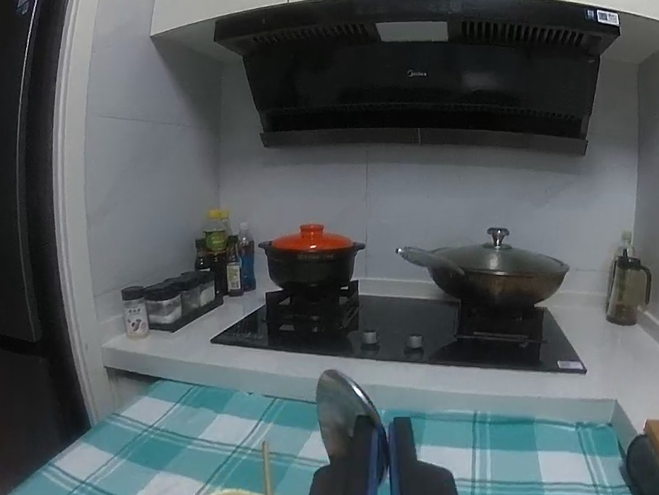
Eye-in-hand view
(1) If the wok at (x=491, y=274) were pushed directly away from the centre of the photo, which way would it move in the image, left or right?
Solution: Right
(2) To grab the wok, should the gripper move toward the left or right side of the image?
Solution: Right
